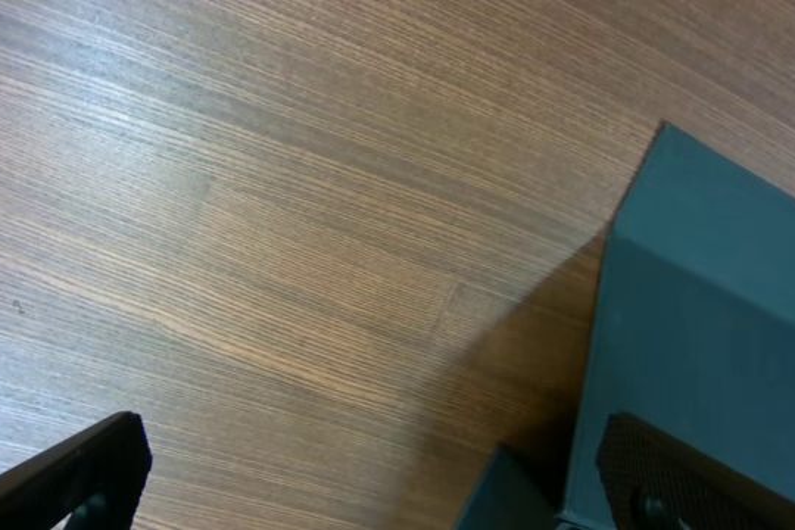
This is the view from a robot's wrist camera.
The side-to-side move that centers the gripper on the container @ (702, 324) is 0.22 m to the right.
The fingertips would draw even with the container @ (702, 324) after a forward move of 0.20 m.
